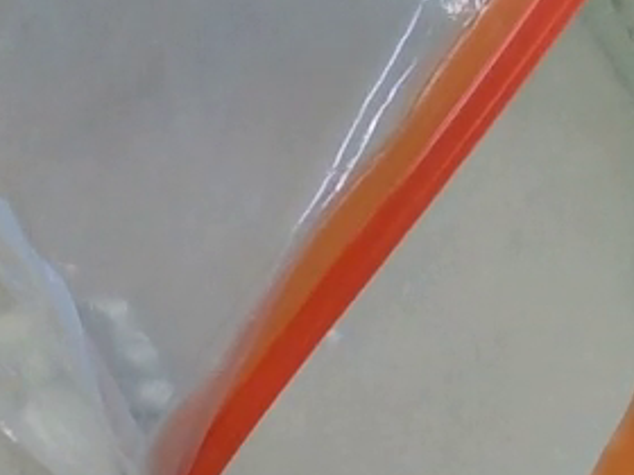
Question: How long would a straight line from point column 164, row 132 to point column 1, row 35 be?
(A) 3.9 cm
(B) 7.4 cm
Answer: B

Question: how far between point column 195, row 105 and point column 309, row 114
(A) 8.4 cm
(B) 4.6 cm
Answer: B

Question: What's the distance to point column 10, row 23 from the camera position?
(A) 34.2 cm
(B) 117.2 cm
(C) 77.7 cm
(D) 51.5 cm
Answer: A

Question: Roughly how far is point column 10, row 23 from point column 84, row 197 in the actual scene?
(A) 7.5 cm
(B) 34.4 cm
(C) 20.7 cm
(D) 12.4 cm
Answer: A

